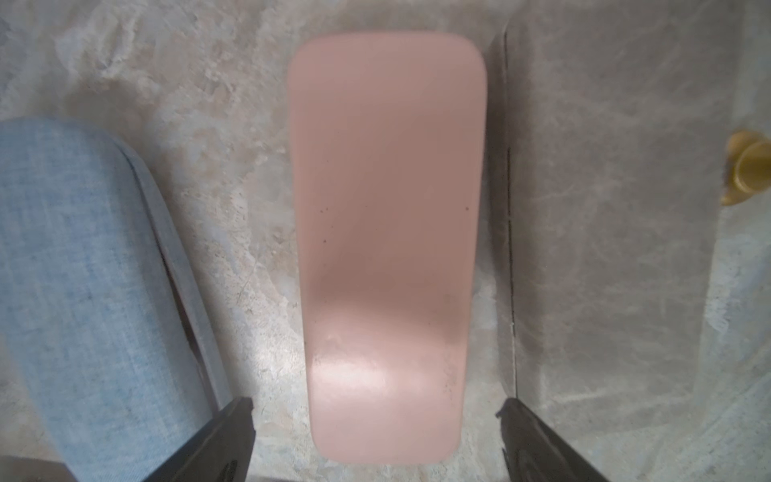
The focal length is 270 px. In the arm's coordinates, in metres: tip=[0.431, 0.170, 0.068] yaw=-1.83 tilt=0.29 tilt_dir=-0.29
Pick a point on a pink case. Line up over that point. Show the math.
Pink case: at (387, 199)
Where the gripper would land: (377, 369)
Gap right in the image ≈ 0.002 m
Gap up in the image ≈ 0.066 m
Image right, in the arm's axes = (cos(yaw), sin(yaw)) = (cos(-1.83), sin(-1.83)) = (-0.256, -0.967)
Image up, in the arm's axes = (-sin(yaw), cos(yaw)) = (0.967, -0.256)
Move = gap right * image right + gap up * image up = 0.002 * (-0.256, -0.967) + 0.066 * (0.967, -0.256) = (0.063, -0.019) m
New position = tip + move = (0.431, 0.170) + (0.063, -0.019) = (0.494, 0.151) m
Distance to move = sqrt(0.063^2 + (-0.019)^2) = 0.066 m
Lined up to begin with (within 0.02 m)? 0.066 >= 0.02, so no
